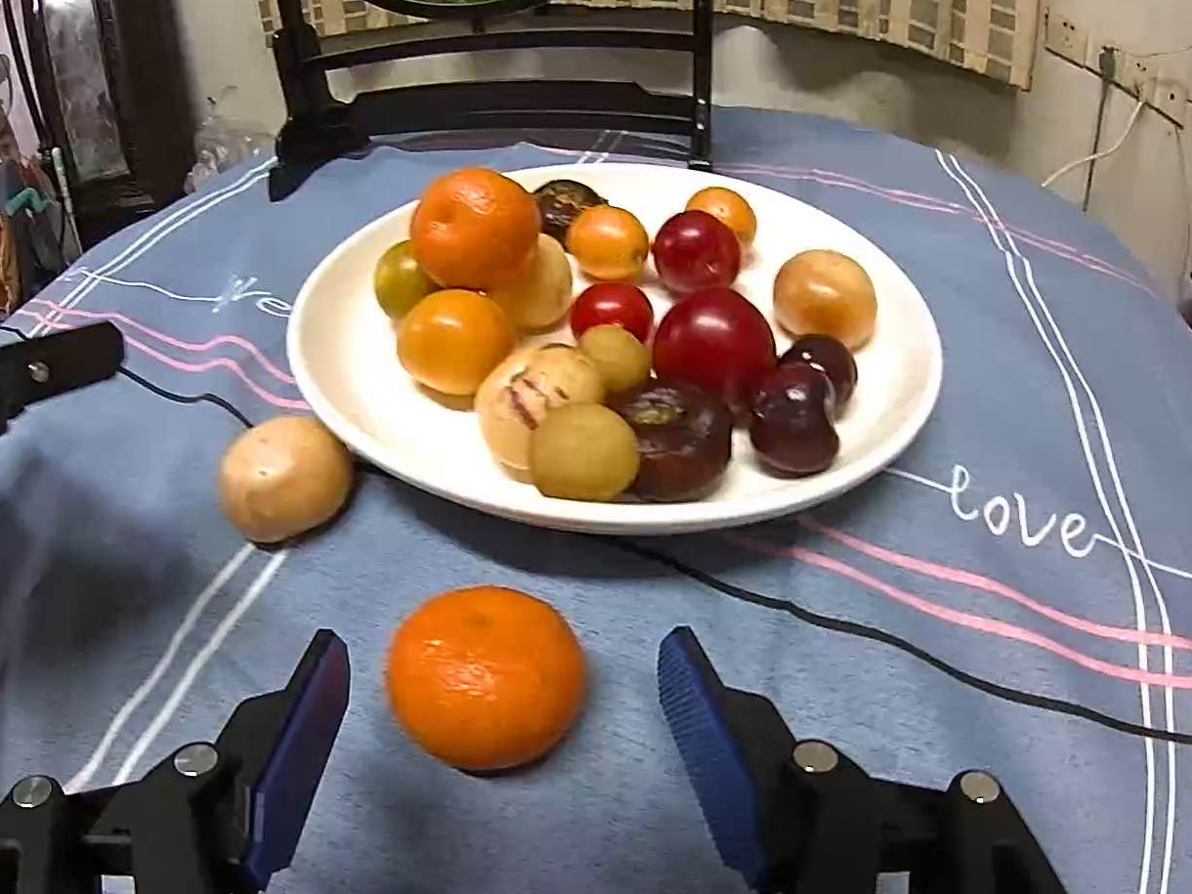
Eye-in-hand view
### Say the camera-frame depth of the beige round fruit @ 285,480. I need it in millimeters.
173

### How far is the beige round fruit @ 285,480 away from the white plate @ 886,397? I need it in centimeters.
20.0

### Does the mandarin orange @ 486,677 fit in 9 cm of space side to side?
Yes

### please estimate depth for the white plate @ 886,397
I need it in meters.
0.177

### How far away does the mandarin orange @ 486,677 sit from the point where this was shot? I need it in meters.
0.117

